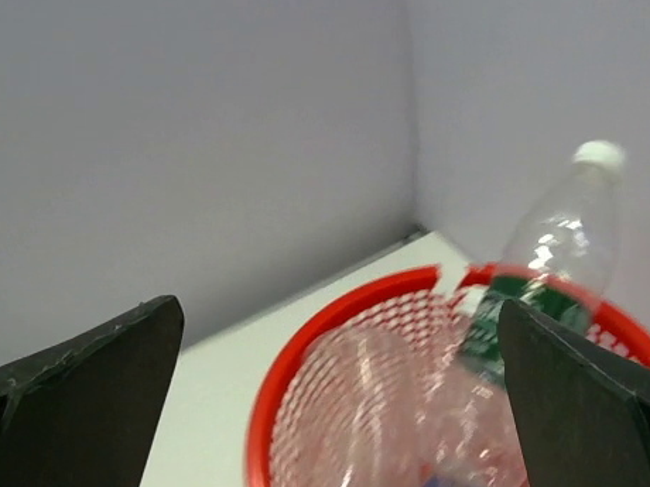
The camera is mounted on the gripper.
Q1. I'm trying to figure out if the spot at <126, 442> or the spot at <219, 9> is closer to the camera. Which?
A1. The spot at <126, 442>

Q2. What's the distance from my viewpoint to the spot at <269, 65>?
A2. 58.7 cm

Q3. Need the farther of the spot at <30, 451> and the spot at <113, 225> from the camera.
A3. The spot at <113, 225>

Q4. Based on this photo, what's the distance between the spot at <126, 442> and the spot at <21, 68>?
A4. 47.0 cm

